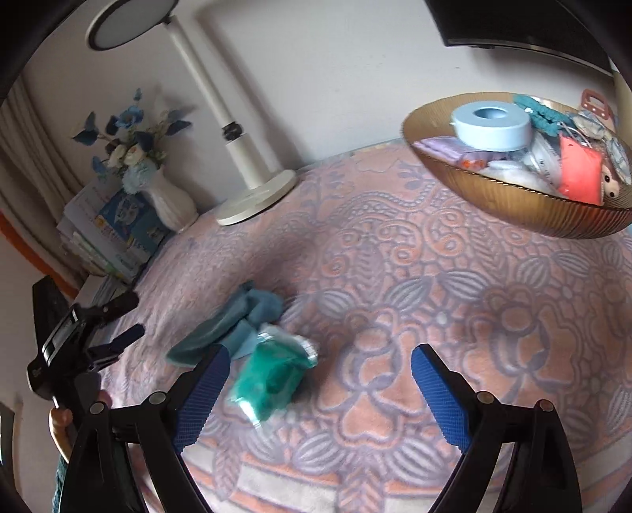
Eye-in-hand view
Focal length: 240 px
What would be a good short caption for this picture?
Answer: Gripper over a floral-covered table
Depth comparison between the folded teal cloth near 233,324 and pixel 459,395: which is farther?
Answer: folded teal cloth near 233,324
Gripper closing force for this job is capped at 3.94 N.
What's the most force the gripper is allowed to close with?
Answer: The closing force is capped at 3.94 N.
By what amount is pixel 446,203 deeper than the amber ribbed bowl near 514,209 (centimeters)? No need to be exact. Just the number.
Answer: 10
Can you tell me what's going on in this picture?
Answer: A black gripper with blue pads reaches over a floral-patterned cloth holding a teal cloth, a green item in clear plastic and a bowl of odds and ends, with a white lamp and a vase of flowers behind.
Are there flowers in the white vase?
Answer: Yes, there are.
